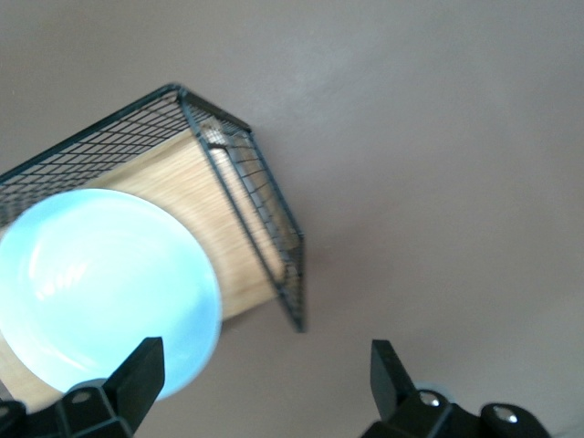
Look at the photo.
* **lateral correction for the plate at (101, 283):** left
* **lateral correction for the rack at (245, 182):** left
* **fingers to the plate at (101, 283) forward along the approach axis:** 0.116 meters
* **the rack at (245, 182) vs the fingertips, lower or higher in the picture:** higher
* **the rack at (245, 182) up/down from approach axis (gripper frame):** 0.076 meters up
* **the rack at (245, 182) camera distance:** 0.271 meters
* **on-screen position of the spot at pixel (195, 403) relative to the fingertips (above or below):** below
